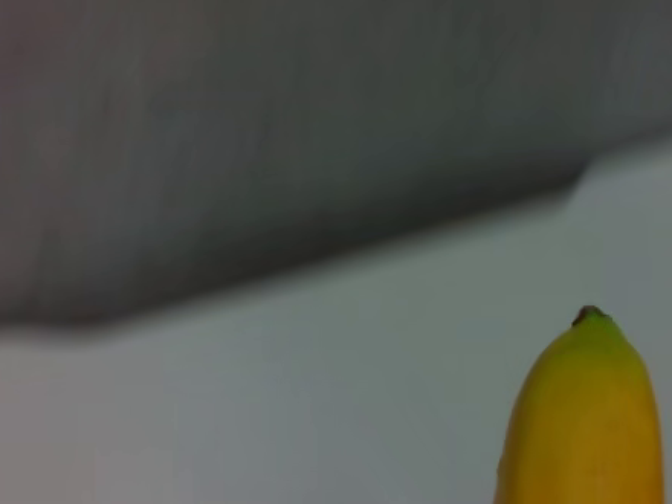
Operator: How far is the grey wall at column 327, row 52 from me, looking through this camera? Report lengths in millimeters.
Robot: ~489 millimeters
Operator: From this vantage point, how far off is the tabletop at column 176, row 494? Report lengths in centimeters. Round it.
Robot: ~40 centimeters
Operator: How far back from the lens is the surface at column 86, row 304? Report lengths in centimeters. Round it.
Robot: ~51 centimeters
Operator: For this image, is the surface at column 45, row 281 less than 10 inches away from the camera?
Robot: no
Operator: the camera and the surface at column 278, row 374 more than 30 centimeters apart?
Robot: yes
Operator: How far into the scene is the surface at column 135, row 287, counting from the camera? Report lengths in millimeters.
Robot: ~515 millimeters
